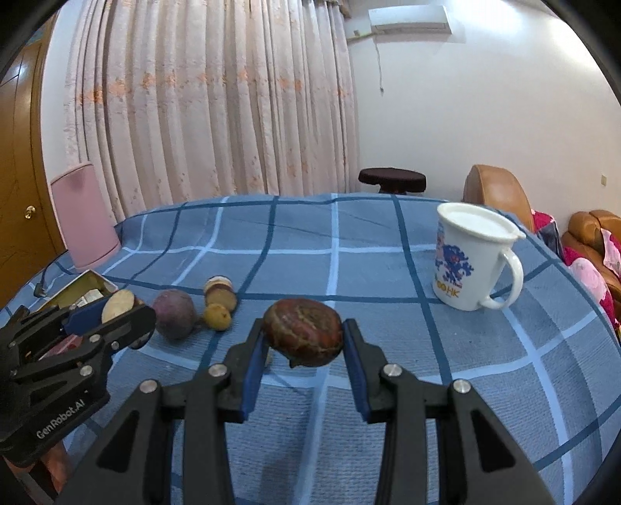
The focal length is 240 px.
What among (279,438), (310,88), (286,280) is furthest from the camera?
(310,88)

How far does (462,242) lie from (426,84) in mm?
2456

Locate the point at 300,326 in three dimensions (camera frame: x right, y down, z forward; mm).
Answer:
(-1, 25, 97)

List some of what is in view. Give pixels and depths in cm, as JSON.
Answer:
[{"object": "purple round fruit", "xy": [174, 314], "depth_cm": 19.2}, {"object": "white mug", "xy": [472, 262], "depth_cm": 18.5}, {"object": "small yellow fruit", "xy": [217, 317], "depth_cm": 21.5}, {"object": "brown mottled fruit", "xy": [304, 331], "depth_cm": 9.6}]

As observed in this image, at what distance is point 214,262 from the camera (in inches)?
13.40

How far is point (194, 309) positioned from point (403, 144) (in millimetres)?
2524

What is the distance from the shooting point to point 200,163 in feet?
3.792

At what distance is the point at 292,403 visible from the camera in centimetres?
15.3

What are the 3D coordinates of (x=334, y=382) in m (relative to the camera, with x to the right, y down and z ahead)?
(0.024, 0.088, 0.165)

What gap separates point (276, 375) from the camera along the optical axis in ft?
0.576

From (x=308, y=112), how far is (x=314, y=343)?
2.048 metres

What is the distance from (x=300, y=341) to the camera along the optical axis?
3.71 inches

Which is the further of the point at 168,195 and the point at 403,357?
the point at 168,195

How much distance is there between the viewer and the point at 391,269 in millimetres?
292

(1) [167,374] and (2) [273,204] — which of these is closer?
(1) [167,374]

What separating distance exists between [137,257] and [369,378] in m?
0.475

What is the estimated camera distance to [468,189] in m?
1.328

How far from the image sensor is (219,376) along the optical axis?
0.074m
